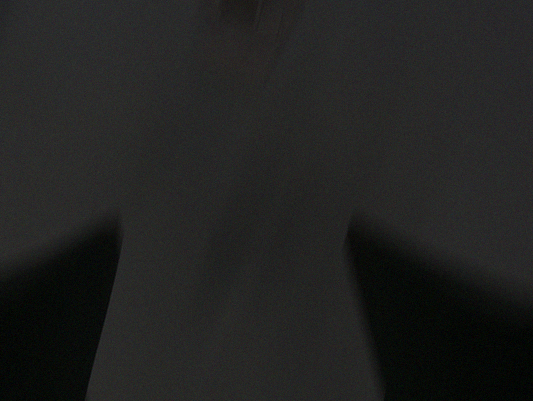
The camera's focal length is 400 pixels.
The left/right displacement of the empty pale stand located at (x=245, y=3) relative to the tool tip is 1 cm right.
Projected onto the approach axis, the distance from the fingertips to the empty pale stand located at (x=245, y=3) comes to 21 cm.
